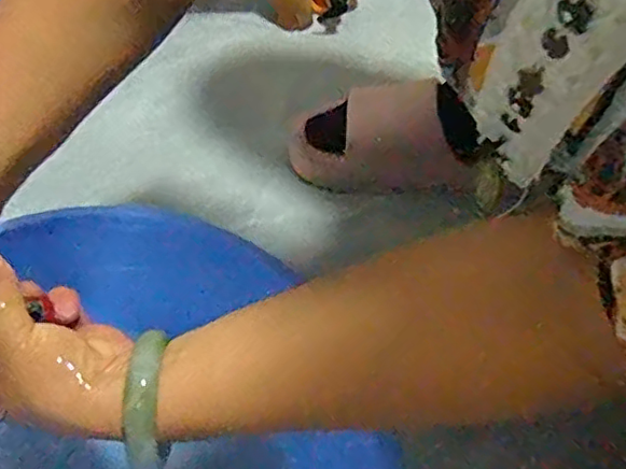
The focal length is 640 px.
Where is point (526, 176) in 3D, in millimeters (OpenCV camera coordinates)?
(87, -23, 287)

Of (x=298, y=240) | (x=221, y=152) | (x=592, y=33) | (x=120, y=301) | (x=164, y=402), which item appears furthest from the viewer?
(x=221, y=152)

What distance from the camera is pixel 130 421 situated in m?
0.285

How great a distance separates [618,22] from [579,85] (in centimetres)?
2.7

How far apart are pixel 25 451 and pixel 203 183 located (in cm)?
32.9

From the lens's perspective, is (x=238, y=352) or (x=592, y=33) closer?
(x=592, y=33)

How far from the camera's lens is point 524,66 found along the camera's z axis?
0.768ft

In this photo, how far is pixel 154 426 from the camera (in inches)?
11.28

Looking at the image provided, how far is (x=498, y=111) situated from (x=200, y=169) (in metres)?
0.467

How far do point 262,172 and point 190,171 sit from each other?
0.256ft

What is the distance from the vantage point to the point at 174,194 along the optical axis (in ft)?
2.187

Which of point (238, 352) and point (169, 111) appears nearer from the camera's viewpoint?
point (238, 352)

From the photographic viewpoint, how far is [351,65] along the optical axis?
2.639ft

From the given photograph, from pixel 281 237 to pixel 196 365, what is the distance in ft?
1.080

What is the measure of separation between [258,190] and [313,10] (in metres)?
0.294

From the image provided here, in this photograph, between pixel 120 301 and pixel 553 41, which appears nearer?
pixel 553 41

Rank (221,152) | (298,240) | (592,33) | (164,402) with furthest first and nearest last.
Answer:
1. (221,152)
2. (298,240)
3. (164,402)
4. (592,33)

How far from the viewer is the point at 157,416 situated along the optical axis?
28.8cm

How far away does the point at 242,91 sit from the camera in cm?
76.8

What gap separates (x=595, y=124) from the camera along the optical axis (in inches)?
8.96

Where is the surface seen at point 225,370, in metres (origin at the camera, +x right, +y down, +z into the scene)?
(-0.043, 0.066, 0.303)

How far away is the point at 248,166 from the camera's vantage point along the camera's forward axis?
2.284 feet

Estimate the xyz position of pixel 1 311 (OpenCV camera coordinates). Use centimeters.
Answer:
(-16.1, 4.0, 30.9)
